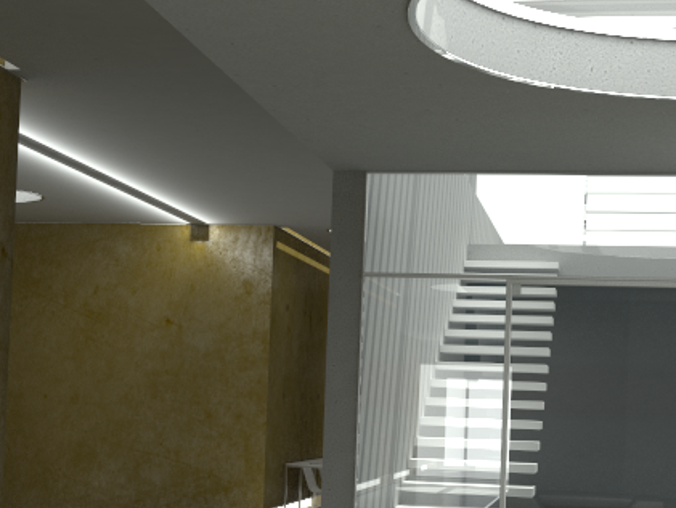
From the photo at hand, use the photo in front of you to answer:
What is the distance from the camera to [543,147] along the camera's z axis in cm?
722

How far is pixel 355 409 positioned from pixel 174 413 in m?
7.85

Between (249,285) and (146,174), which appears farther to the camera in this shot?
(249,285)

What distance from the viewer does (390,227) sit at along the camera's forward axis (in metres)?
8.08

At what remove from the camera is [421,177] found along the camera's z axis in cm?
808

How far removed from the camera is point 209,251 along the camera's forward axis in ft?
51.5

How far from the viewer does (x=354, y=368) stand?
8028mm

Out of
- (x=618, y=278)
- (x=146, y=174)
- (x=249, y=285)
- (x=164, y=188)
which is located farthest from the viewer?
(x=249, y=285)

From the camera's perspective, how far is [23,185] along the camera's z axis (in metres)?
13.3

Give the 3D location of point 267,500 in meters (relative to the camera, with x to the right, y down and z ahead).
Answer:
(-0.78, 2.70, 15.47)

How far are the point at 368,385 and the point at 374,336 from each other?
27cm

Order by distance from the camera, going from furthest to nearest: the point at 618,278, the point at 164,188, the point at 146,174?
the point at 164,188 > the point at 146,174 > the point at 618,278

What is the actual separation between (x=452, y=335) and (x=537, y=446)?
0.77 metres

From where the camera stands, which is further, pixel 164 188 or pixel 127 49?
pixel 164 188

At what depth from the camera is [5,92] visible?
8.62 metres

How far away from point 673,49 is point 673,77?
0.40 feet

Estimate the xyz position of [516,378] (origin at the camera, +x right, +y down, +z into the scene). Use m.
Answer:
(0.98, 0.69, 7.82)

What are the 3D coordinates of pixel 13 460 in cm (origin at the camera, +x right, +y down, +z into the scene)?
(-364, 232, 1584)

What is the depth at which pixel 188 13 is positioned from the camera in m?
4.98

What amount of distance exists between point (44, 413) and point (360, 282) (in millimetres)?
8642

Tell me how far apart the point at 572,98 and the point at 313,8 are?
5.39 ft

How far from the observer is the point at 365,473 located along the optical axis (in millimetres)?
7950

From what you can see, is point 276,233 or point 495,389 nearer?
point 495,389
